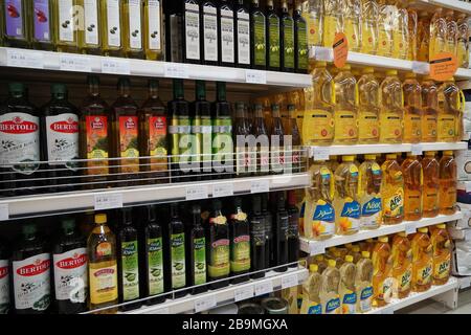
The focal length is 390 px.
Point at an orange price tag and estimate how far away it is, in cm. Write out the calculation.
Location: (340, 49)
Endpoints: (340, 32), (340, 67)
Size in the image = 67 - 32 = 35 px
Physical size ~ 10.9 cm
Depth = focal length * physical size / size in the image = 390 * 10.9 / 35 = 121.5 cm
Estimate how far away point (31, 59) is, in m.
0.85
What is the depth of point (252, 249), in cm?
115.8
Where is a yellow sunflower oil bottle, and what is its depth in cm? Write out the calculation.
Location: (319, 109)
Endpoints: (317, 144), (321, 62)
Size in the image = sqrt((321 - 317)**2 + (144 - 62)**2) = 82 px
Physical size ~ 27.2 cm
Depth = focal length * physical size / size in the image = 390 * 27.2 / 82 = 129.4 cm
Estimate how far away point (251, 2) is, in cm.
111.6
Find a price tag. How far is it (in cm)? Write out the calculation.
Location: (24, 59)
Endpoints: (6, 57), (43, 61)
Size in the image = sqrt((43 - 6)**2 + (61 - 57)**2) = 37 px
Physical size ~ 8.1 cm
Depth = focal length * physical size / size in the image = 390 * 8.1 / 37 = 85.4 cm
